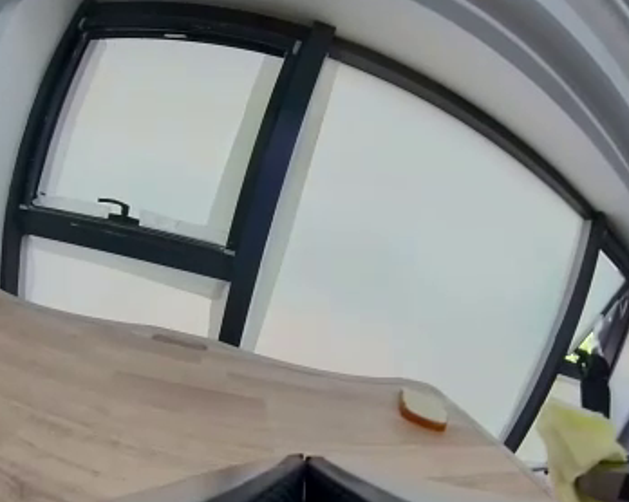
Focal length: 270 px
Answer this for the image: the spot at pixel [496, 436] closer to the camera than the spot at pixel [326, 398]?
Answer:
no
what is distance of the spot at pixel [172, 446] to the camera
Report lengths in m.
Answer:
0.224 m
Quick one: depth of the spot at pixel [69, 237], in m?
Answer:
0.775 m
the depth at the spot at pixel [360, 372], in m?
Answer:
1.018 m
